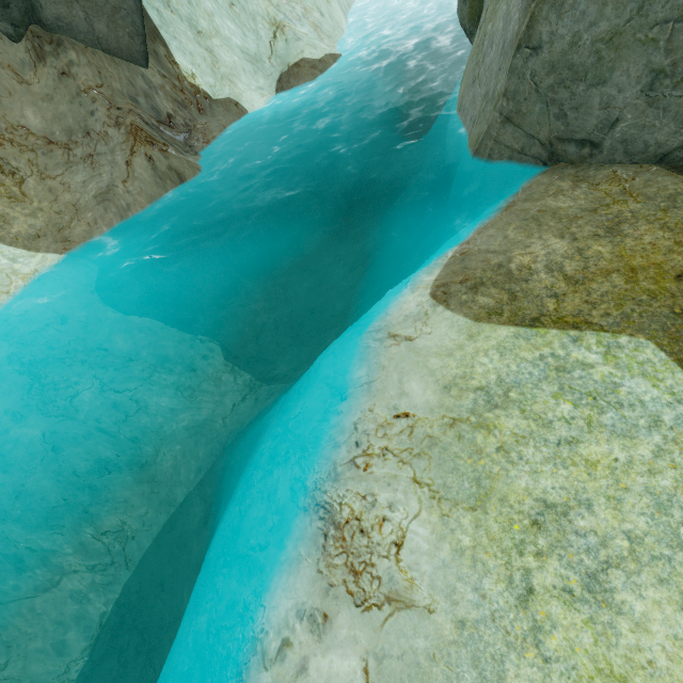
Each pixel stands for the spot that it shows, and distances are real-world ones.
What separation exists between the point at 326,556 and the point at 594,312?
5.53m

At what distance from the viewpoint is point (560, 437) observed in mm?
4543

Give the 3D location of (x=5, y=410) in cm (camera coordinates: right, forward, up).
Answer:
(-984, 1001, -202)

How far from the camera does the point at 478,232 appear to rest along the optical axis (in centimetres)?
755

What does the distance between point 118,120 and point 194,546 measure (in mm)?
15304

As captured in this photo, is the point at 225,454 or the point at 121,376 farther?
the point at 121,376

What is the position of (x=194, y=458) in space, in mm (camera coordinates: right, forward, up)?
(-4854, 11297, -3866)

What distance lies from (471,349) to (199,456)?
958 cm

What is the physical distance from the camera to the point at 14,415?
32.8 feet

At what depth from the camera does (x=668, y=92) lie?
252 inches

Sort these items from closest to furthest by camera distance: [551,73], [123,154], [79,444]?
[551,73] < [79,444] < [123,154]

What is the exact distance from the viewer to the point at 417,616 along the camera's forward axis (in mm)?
3846

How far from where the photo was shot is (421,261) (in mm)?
11156

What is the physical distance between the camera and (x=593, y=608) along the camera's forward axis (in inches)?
138

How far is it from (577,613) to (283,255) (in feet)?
49.1

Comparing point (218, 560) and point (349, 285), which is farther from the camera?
point (349, 285)

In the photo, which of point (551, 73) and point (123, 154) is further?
point (123, 154)

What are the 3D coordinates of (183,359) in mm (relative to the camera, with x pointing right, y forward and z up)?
(-5891, 12695, -655)

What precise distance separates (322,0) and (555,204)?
22471mm

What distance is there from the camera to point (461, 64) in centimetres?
2888

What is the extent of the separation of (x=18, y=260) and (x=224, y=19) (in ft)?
47.6

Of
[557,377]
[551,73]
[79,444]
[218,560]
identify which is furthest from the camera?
[79,444]

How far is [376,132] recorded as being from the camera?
18.6m
